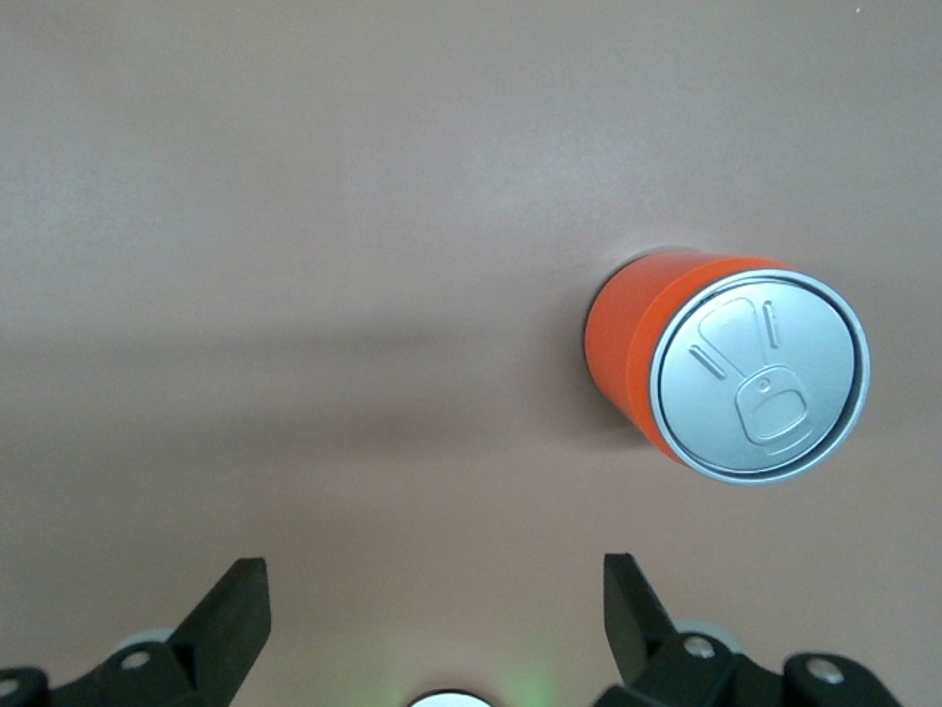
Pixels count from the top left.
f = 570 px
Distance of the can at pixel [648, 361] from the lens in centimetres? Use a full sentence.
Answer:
The can at pixel [648, 361] lies at roughly 42.3 centimetres from the camera.
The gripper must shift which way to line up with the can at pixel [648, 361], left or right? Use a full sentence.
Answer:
In the photo, the can at pixel [648, 361] is found to the right of the gripper.
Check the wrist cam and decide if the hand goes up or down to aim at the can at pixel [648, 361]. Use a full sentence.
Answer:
In the camera picture, the vertical way to aim at the can at pixel [648, 361] is up.
